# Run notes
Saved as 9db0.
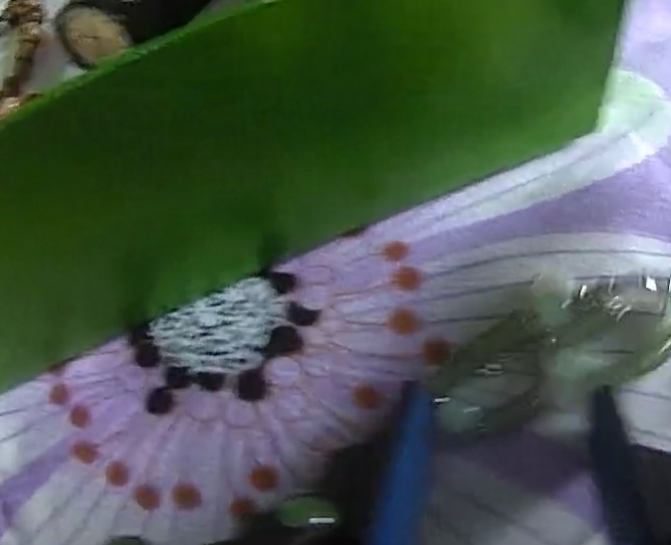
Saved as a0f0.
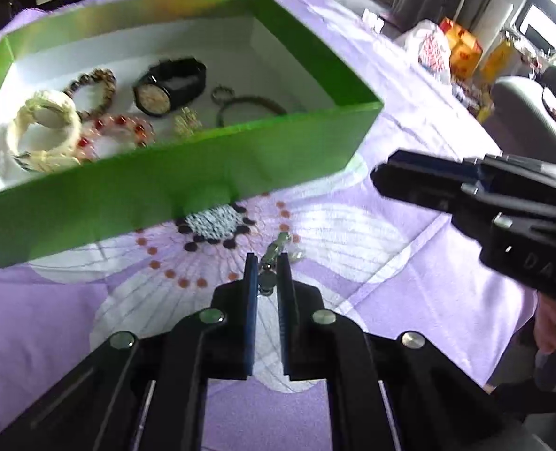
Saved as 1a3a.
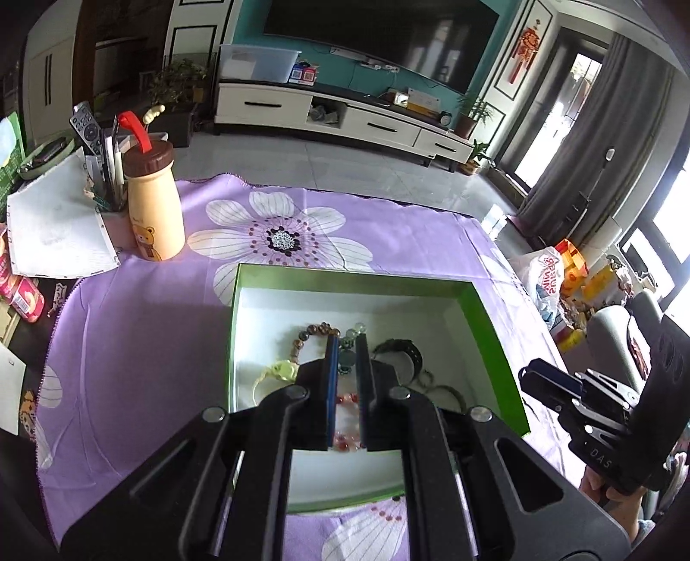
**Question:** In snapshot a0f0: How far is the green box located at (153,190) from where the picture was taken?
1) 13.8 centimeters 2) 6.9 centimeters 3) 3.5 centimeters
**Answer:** 1

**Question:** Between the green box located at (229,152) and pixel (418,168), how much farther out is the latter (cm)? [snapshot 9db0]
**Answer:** 2.4 centimeters

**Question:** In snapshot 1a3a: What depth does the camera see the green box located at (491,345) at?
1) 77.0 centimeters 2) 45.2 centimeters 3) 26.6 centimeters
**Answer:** 3

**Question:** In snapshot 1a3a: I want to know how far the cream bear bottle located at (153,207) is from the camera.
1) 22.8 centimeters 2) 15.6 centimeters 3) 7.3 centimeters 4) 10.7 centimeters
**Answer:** 1

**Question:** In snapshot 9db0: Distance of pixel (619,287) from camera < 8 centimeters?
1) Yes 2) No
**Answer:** 2

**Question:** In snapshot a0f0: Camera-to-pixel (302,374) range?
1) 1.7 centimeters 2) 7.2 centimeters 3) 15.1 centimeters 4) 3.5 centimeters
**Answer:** 2

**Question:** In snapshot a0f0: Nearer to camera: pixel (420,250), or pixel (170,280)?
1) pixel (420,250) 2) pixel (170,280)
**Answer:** 2

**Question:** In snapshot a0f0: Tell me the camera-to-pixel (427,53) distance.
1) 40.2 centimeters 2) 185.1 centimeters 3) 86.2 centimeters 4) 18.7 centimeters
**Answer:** 3

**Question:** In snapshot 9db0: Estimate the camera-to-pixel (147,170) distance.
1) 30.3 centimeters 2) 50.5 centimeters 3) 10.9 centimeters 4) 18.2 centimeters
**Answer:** 3

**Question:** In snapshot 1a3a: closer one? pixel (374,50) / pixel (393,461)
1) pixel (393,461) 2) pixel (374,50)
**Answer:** 1

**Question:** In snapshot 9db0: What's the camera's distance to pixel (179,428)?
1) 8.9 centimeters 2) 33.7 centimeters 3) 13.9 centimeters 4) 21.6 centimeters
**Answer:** 3

